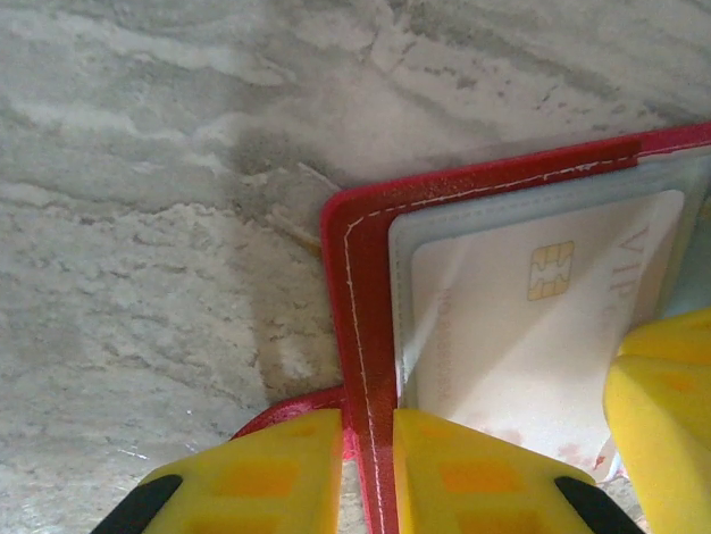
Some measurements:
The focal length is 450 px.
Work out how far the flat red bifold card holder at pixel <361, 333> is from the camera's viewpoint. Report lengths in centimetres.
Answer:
7.9 centimetres.
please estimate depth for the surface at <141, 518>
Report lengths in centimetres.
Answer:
5.4 centimetres.
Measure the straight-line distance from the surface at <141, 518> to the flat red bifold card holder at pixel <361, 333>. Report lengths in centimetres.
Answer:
4.1 centimetres.
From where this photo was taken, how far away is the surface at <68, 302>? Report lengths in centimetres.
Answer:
6.8 centimetres.
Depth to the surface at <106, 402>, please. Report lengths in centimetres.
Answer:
7.9 centimetres.
